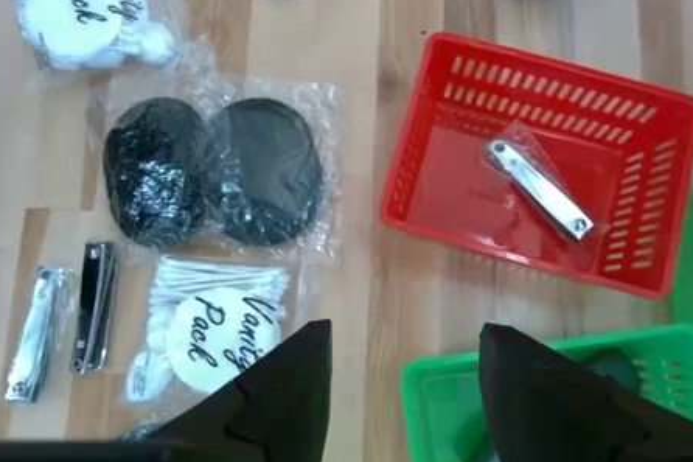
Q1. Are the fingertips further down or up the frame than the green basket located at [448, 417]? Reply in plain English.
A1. In the frame, the fingertips appear further up.

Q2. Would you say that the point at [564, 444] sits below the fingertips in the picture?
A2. Yes.

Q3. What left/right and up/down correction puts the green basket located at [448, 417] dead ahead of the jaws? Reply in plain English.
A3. Adjust 4.1 cm right and 13.8 cm down.

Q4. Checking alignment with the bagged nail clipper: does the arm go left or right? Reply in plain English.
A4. Right, as far as I can tell.

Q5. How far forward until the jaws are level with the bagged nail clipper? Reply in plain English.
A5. It's 20.5 cm.

